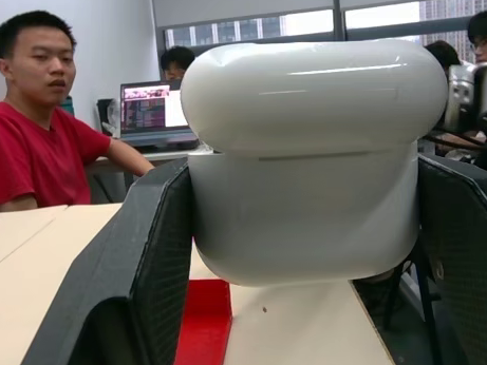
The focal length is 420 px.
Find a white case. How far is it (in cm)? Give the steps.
Position in the image: (313, 157)
Opposite edges: (313, 43), (320, 279)
Size in pixels = √((320 − 313)² + (279 − 43)²) = 236 px
Physical size ≈ 5.0 cm
Depth = focal length × physical size ÷ size in pixels = 420 × 5.0 ÷ 236 = 8.9 cm
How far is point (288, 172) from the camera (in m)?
0.088
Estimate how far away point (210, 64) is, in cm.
8.1
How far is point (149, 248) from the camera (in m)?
0.065
